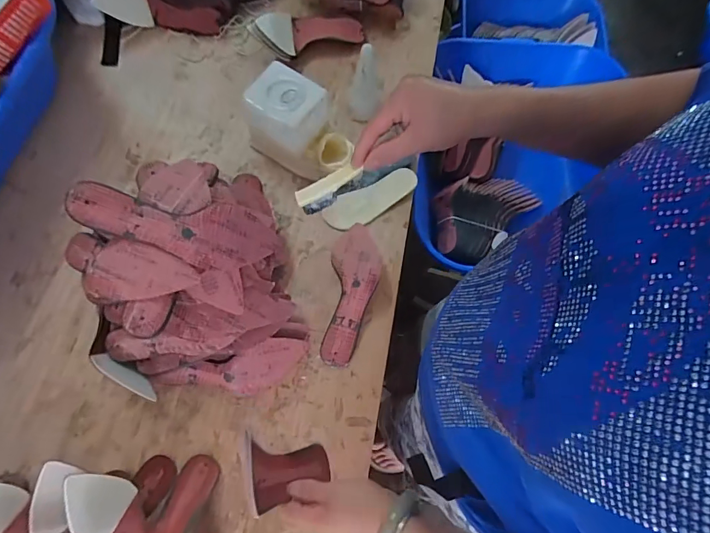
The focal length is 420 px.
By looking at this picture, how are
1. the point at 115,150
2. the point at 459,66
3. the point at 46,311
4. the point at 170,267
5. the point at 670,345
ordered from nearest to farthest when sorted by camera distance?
the point at 670,345 < the point at 170,267 < the point at 46,311 < the point at 115,150 < the point at 459,66

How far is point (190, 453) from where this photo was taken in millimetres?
616

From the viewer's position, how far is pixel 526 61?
3.569 feet

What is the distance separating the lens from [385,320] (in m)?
0.705

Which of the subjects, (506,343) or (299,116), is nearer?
(506,343)

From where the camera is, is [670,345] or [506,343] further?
[506,343]

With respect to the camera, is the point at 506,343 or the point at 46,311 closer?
the point at 506,343

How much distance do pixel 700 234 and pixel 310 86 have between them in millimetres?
637

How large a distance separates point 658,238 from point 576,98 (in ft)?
0.805

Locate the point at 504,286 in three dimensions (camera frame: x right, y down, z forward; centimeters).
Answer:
(11.7, 1.7, 32.9)

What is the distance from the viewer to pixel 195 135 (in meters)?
0.811

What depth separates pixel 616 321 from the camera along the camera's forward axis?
20.8cm

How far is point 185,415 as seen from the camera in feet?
2.087

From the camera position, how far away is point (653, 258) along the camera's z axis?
8.09 inches

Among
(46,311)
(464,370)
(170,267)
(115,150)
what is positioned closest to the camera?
(464,370)

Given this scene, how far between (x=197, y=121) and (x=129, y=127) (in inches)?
4.96

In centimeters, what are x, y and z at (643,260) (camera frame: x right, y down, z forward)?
(14.2, -0.2, 20.8)

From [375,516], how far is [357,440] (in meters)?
0.236

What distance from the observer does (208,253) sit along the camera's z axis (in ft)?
1.666

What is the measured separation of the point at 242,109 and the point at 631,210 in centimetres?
75.3

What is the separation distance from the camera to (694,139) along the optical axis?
21.8 centimetres

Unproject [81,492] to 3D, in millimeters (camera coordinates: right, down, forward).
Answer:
(-324, 268, 469)

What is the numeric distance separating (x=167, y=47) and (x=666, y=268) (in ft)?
3.202
